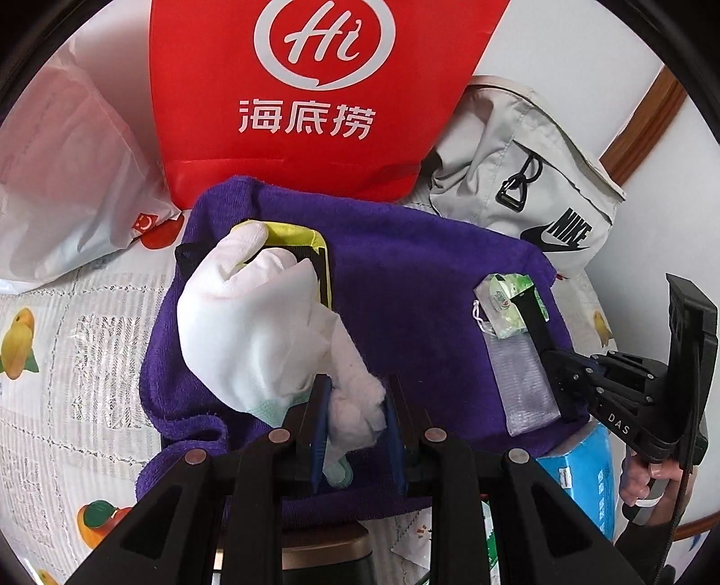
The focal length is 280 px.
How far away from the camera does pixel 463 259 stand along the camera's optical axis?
251 mm

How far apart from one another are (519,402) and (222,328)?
0.739ft

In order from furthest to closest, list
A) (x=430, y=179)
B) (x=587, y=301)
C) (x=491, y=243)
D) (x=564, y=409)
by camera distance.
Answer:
(x=587, y=301) > (x=430, y=179) > (x=491, y=243) > (x=564, y=409)

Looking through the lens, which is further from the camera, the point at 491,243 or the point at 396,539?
the point at 491,243

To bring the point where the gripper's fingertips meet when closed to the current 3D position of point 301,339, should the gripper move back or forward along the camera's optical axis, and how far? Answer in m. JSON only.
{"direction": "back", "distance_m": 0.022}

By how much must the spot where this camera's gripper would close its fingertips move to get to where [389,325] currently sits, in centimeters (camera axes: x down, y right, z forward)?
(-2.5, 2.5, 6.9)

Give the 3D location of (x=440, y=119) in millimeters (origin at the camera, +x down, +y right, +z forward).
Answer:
(-154, 68, 174)

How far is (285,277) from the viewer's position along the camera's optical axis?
0.356ft

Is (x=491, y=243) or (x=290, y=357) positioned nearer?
(x=290, y=357)

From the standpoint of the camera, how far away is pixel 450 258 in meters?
0.248

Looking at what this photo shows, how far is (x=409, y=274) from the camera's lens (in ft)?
0.749

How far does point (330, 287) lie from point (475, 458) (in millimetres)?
142

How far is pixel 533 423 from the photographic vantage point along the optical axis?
0.615ft

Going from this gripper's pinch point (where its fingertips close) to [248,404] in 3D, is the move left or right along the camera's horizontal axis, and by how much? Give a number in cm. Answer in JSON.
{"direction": "left", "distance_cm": 4.3}

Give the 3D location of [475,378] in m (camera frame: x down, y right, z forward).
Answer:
(0.052, 0.095, 0.202)

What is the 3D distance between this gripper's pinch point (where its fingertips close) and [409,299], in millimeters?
107

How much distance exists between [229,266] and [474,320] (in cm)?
20.2

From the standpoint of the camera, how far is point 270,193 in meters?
0.184

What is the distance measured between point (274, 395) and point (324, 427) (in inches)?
0.97

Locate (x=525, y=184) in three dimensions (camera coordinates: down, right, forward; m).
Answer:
(-0.127, 0.168, 0.214)

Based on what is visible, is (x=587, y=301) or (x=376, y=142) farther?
(x=587, y=301)

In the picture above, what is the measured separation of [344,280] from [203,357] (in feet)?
0.416

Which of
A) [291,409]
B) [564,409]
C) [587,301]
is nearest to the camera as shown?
[291,409]

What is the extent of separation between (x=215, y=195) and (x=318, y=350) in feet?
0.442

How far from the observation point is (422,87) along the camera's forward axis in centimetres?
14.5

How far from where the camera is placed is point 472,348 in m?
0.214

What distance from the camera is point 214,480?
6.1 centimetres
